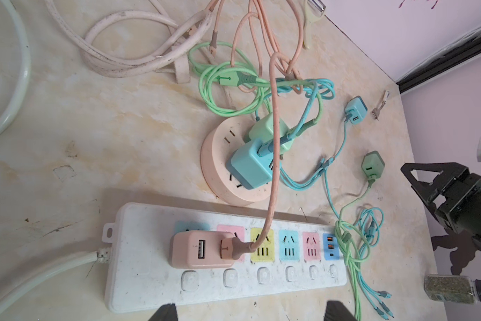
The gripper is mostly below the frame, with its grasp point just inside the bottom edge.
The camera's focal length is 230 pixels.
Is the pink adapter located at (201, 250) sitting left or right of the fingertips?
Confirmed: left.
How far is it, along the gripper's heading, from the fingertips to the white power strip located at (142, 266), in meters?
Roughly 0.079 meters ahead of the tips.
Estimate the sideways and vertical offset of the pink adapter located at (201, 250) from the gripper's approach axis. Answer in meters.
The sideways and vertical offset from the gripper's axis to the pink adapter located at (201, 250) is 0.034 meters to the left and 0.032 meters down.
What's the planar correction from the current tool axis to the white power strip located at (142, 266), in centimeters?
It's 8.4 centimeters to the left and 5.2 centimeters down in the gripper's frame.
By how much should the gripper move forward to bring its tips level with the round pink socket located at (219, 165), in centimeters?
Estimated 17.5 centimeters.
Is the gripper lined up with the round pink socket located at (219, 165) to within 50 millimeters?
Yes
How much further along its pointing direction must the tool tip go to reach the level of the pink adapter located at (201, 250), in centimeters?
Still 7.4 centimeters.
